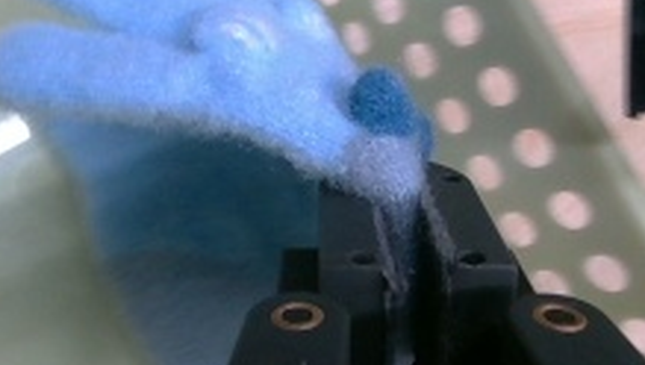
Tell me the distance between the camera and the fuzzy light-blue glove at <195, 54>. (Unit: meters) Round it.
0.09 m
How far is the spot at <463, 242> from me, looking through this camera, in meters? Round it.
0.08 m
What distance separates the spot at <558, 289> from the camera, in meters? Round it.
0.14 m
